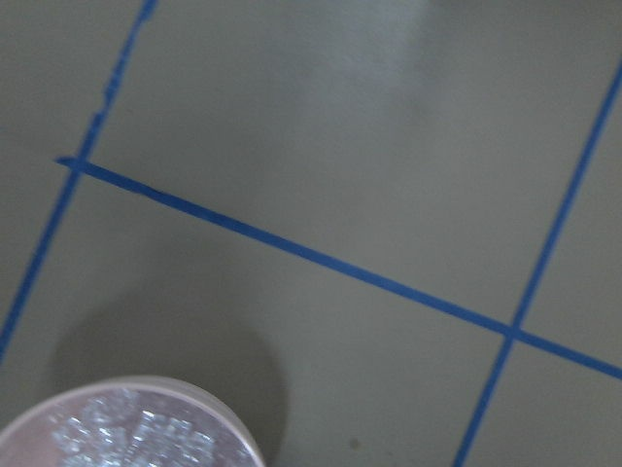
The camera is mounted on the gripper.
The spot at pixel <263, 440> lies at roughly 38.6 cm from the camera.
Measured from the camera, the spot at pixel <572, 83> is 39.8 cm away.
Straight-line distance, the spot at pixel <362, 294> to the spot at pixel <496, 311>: 12.2 cm.
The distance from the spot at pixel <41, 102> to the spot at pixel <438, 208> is 34.3 cm.
